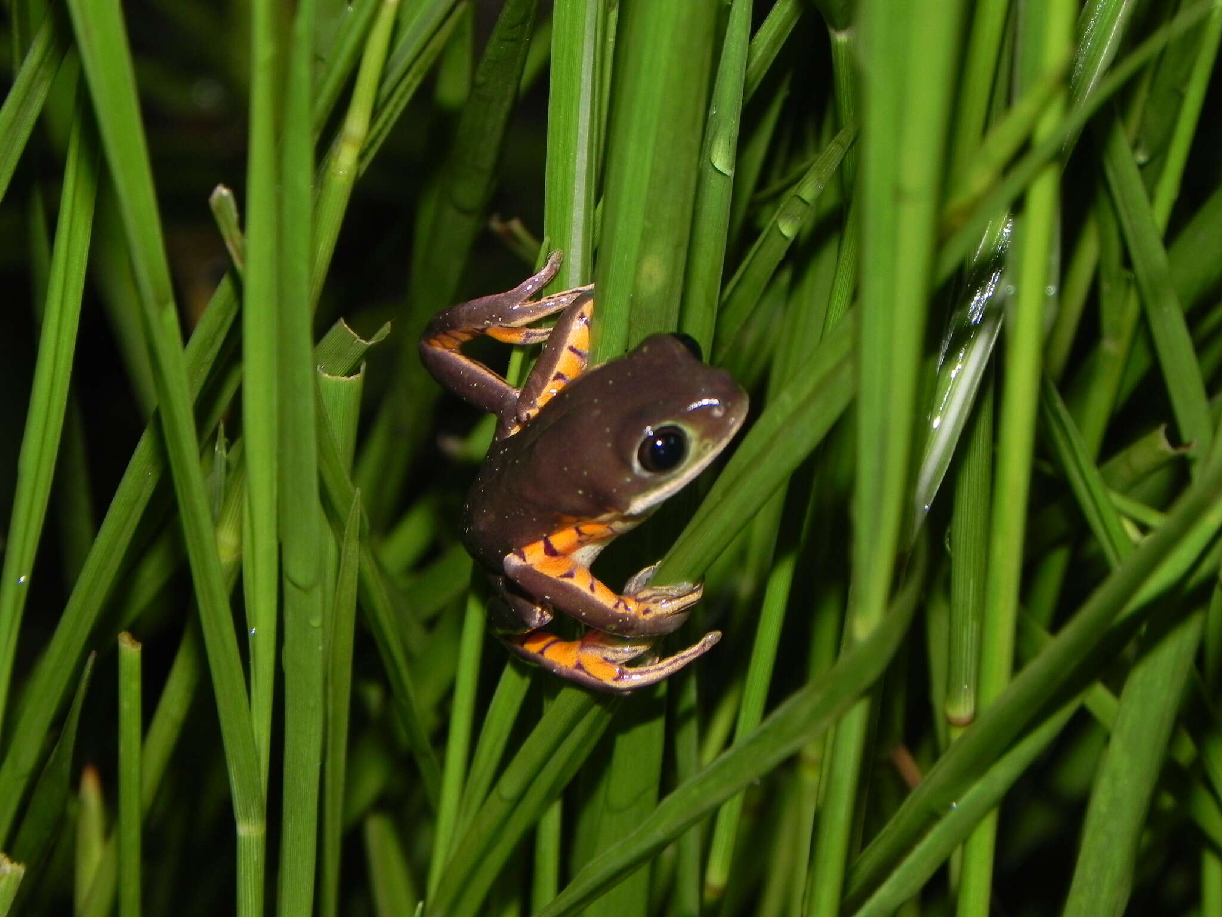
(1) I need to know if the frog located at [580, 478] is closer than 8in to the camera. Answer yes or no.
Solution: yes
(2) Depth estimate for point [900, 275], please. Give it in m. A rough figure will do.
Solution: It's 0.10m away.
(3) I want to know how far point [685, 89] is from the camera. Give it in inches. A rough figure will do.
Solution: Around 5in.
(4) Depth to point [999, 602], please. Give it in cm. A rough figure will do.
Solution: It's 13cm away.
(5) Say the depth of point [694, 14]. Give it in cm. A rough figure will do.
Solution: I'd estimate 11cm.
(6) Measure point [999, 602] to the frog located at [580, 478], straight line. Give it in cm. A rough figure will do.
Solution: The distance is about 4cm.
